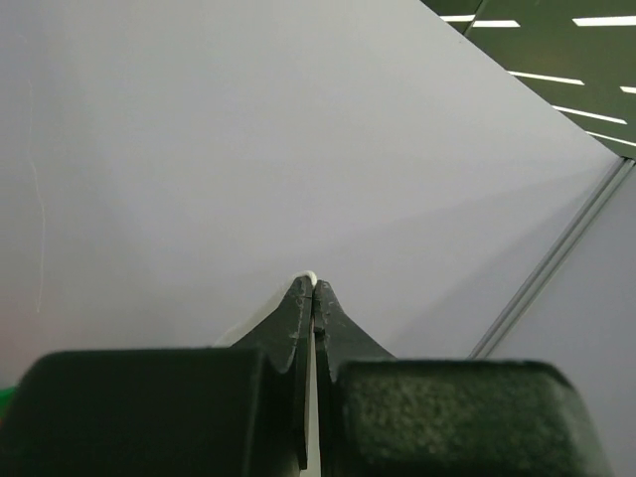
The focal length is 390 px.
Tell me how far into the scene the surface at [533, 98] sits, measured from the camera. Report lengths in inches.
The surface at [533, 98] is at a depth of 27.9 in.
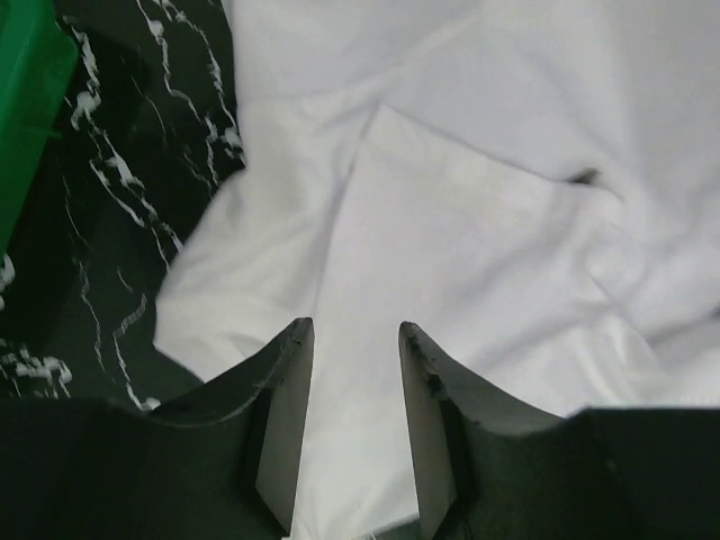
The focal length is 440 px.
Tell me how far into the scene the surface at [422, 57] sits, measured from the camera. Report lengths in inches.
The surface at [422, 57] is at a depth of 9.9 in.
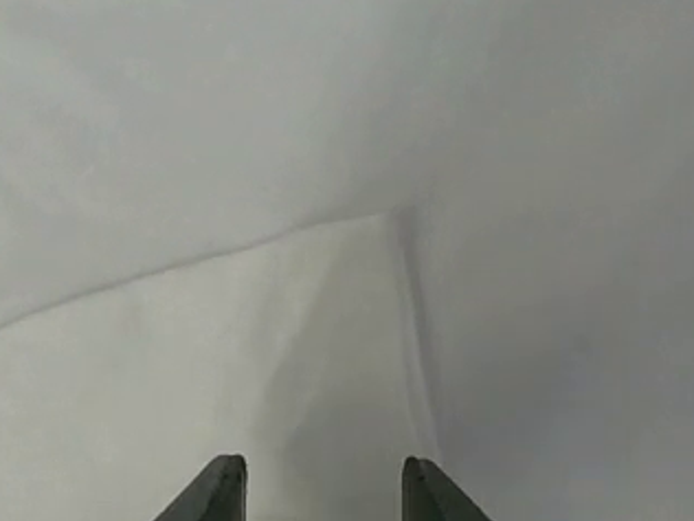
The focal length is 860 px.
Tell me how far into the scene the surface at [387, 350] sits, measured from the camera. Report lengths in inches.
The surface at [387, 350] is at a depth of 6.2 in.
